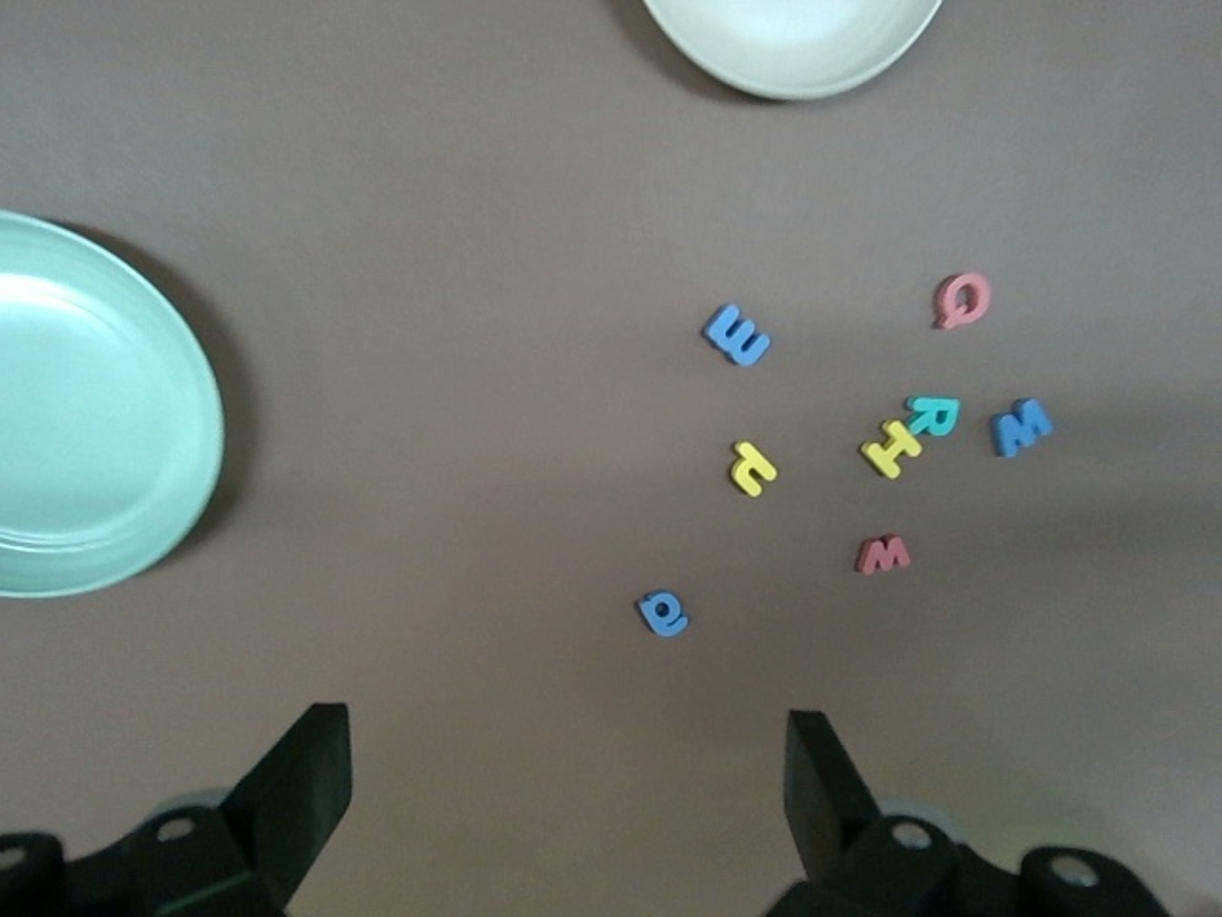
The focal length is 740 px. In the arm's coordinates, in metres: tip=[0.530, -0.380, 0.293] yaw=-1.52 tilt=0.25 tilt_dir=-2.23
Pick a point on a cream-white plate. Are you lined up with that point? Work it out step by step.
Cream-white plate: at (778, 48)
Where the gripper would land: (506, 452)
Gap right in the picture ≈ 0.164 m
Gap up in the picture ≈ 0.227 m
Picture right, in the arm's axes = (cos(yaw), sin(yaw)) = (cos(-1.52), sin(-1.52)) = (0.051, -0.999)
Picture up, in the arm's axes = (-sin(yaw), cos(yaw)) = (0.999, 0.051)
Move = gap right × picture right + gap up × picture up = 0.164 × (0.051, -0.999) + 0.227 × (0.999, 0.051) = (0.235, -0.152) m
Goal = tip + move = (0.530, -0.380) + (0.235, -0.152) = (0.765, -0.532) m
Distance to move = √(0.235² + (-0.152)²) = 0.280 m
Lined up (within 0.02 m)? 0.280 ≥ 0.02, so no
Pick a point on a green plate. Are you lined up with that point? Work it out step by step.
Green plate: at (111, 425)
Where the gripper would land: (506, 452)
Gap right in the picture ≈ -0.213 m
Gap up in the picture ≈ 0.030 m
Picture right, in the arm's axes = (cos(yaw), sin(yaw)) = (cos(-1.52), sin(-1.52)) = (0.051, -0.999)
Picture up, in the arm's axes = (-sin(yaw), cos(yaw)) = (0.999, 0.051)
Move = gap right × picture right + gap up × picture up = -0.213 × (0.051, -0.999) + 0.030 × (0.999, 0.051) = (0.019, 0.214) m
Goal = tip + move = (0.530, -0.380) + (0.019, 0.214) = (0.549, -0.166) m
Distance to move = √(0.019² + 0.214²) = 0.215 m
Lined up (within 0.02 m)? 0.215 ≥ 0.02, so no
